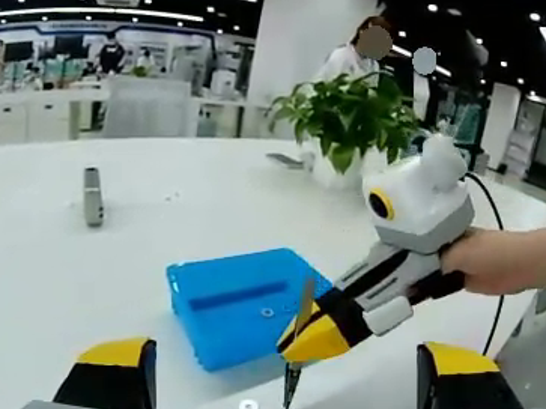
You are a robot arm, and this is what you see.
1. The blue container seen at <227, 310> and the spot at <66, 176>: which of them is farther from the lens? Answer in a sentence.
That's the spot at <66, 176>.
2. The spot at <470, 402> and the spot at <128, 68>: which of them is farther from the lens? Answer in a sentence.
That's the spot at <128, 68>.
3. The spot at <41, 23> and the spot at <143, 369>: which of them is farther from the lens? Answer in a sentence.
That's the spot at <41, 23>.
